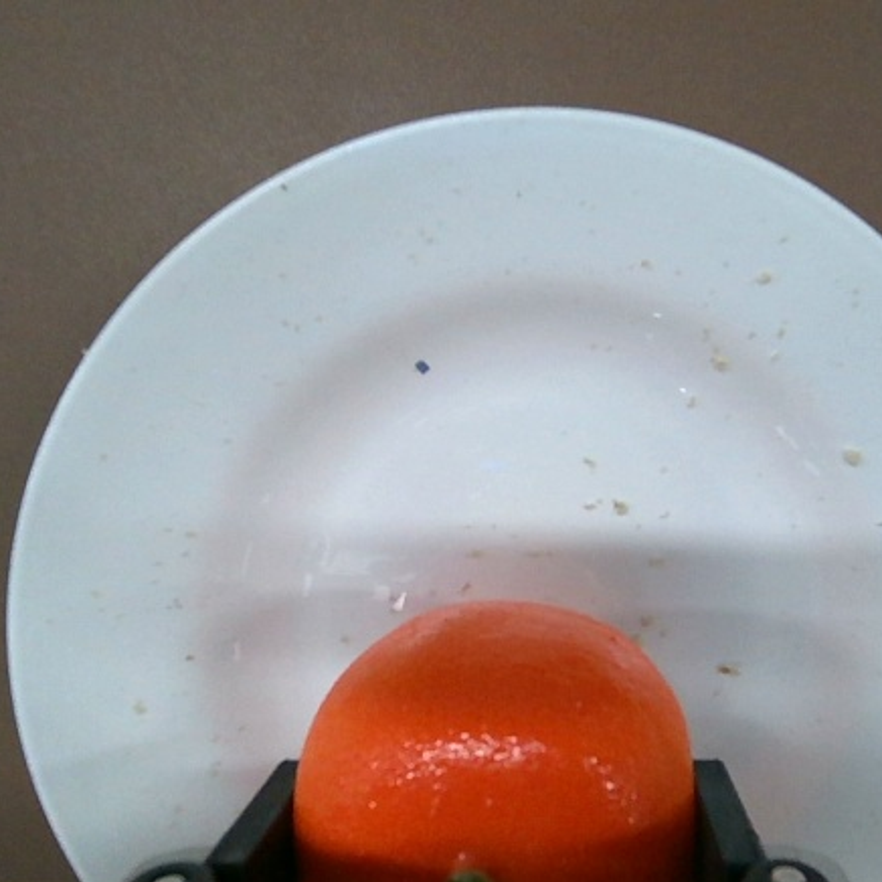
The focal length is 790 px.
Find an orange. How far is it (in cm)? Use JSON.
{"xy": [492, 804], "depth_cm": 11.9}
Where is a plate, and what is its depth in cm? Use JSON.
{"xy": [577, 359], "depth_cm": 18.8}
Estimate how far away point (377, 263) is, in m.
0.170
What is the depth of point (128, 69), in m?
0.180
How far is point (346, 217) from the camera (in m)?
0.162
